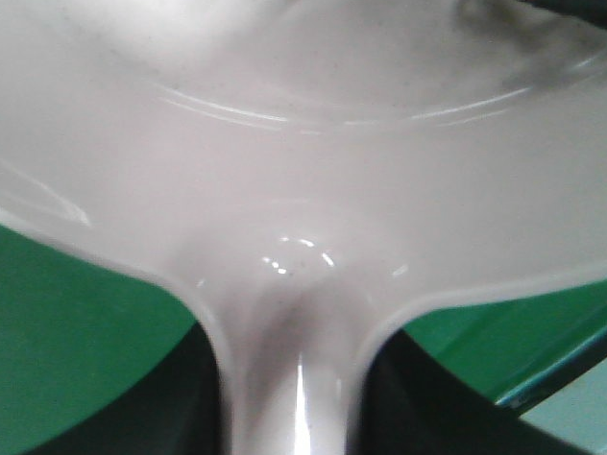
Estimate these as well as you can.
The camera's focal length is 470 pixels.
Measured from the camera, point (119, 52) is 11.9 cm away.
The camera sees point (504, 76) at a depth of 12.3 cm.
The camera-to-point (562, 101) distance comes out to 12.1 cm.
